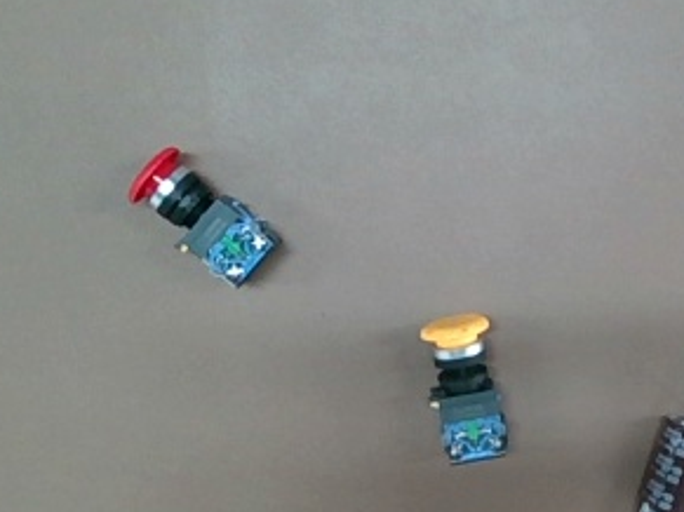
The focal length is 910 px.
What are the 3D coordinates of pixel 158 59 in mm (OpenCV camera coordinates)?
(-97, -105, 531)

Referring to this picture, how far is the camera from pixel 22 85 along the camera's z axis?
0.543 m

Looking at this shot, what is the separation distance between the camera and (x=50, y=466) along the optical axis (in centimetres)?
56.4

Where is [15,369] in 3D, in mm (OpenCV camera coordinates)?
(-187, 68, 561)

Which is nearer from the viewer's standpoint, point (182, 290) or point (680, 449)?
point (680, 449)

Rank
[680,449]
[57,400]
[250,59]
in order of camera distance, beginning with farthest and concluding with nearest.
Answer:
[57,400], [250,59], [680,449]

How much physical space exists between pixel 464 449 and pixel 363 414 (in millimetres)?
66

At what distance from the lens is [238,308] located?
1.765 feet

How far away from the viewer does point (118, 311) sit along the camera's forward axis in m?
0.549

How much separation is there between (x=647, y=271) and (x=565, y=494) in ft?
0.464

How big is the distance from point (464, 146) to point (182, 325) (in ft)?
0.627

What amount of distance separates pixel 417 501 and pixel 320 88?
24.4cm

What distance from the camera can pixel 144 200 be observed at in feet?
1.769

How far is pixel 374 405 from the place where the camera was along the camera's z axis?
1.743ft

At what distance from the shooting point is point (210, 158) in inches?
20.95

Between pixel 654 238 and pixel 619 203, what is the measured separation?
29 millimetres

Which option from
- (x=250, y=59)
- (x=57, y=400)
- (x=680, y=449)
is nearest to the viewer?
(x=680, y=449)

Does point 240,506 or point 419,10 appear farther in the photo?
point 240,506

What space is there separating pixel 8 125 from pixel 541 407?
337 mm

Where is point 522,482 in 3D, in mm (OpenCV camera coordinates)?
(107, 134, 523)

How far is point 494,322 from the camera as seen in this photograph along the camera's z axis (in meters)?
0.516

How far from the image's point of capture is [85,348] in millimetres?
554
